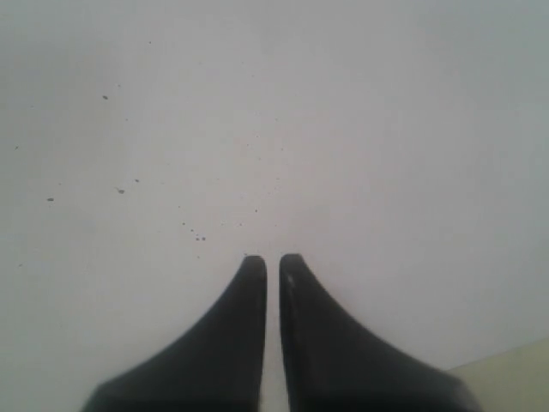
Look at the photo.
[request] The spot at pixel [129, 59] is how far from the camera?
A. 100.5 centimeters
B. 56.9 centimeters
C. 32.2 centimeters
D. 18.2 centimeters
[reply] B.
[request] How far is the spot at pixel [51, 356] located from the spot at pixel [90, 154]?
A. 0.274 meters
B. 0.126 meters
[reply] A.
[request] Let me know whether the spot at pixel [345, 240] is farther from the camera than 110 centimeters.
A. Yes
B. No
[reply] B.
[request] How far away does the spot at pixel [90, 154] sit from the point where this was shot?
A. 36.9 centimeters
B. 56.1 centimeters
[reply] B.
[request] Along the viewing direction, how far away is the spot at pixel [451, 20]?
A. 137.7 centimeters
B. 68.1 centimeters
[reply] B.
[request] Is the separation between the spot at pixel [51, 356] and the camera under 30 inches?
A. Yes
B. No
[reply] A.
